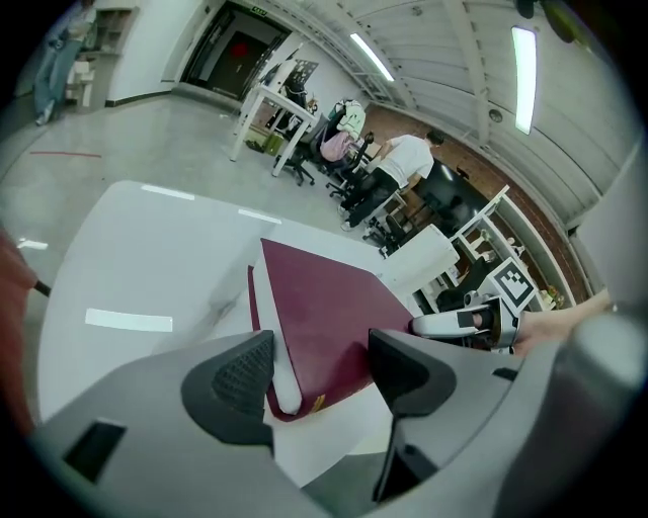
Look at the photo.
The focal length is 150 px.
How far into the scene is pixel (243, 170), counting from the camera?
Its depth is about 1.35 m.
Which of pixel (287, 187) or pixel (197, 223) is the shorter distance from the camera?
I'd say pixel (197, 223).
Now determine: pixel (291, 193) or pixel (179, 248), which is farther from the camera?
It's pixel (291, 193).
